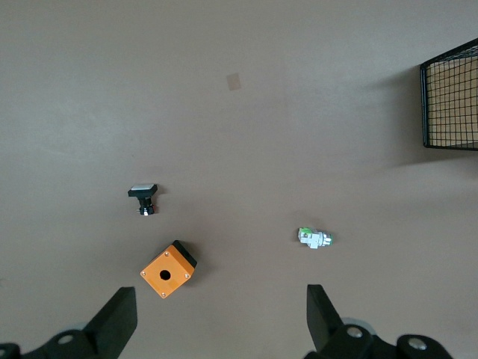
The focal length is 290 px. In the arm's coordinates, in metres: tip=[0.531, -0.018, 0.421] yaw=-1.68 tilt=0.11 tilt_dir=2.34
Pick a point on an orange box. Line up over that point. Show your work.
Orange box: pixel (172, 268)
Spot straight below the gripper: (250, 177)
Gap right in the image ≈ -0.153 m
Gap up in the image ≈ -0.168 m
Image right, in the arm's axes = (cos(yaw), sin(yaw)) = (cos(-1.68), sin(-1.68)) = (-0.109, -0.994)
Image up, in the arm's axes = (-sin(yaw), cos(yaw)) = (0.994, -0.109)
Move = gap right × image right + gap up × image up = -0.153 × (-0.109, -0.994) + (-0.168) × (0.994, -0.109) = (-0.150, 0.170) m
New position = tip + move = (0.531, -0.018) + (-0.150, 0.170) = (0.381, 0.152) m
Length of the move = √((-0.150)² + 0.170²) = 0.227 m
Lined up before moving (within 0.02 m)? 0.227 ≥ 0.02, so no
